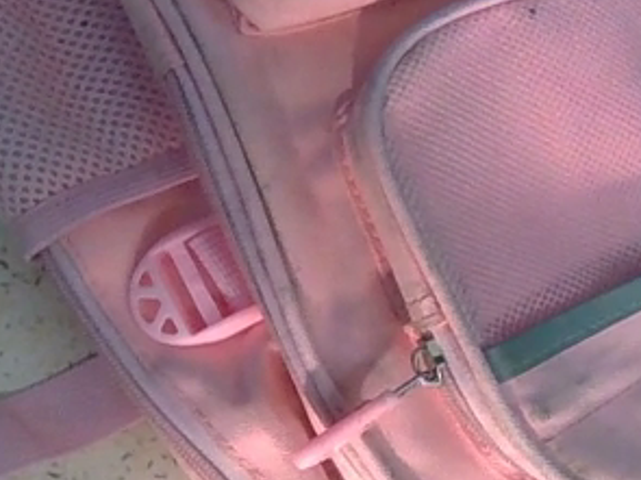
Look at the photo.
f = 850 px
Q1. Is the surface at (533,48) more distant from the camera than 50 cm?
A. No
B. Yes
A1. A

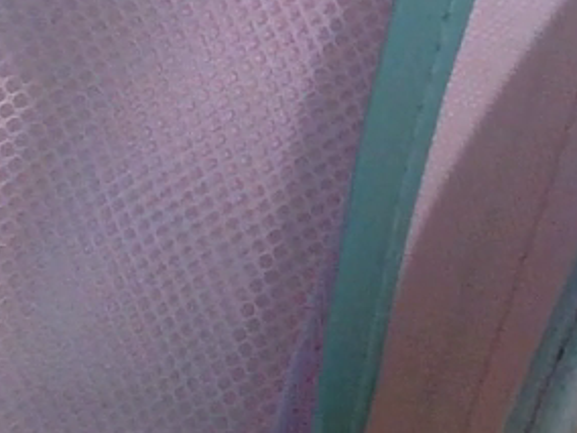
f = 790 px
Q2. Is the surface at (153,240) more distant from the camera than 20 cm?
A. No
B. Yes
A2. A

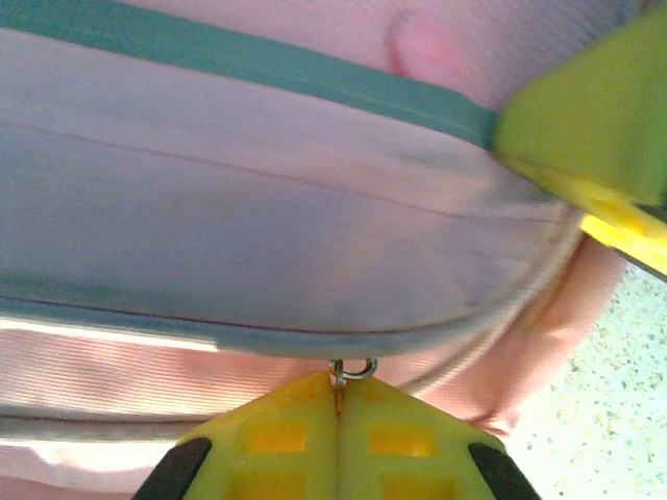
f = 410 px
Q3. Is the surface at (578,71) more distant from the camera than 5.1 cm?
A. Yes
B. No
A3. A

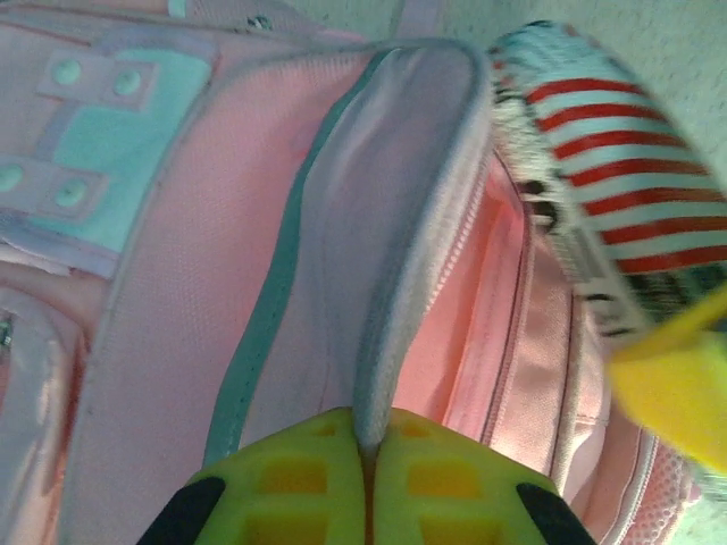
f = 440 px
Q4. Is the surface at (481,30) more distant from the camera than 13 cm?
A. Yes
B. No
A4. A

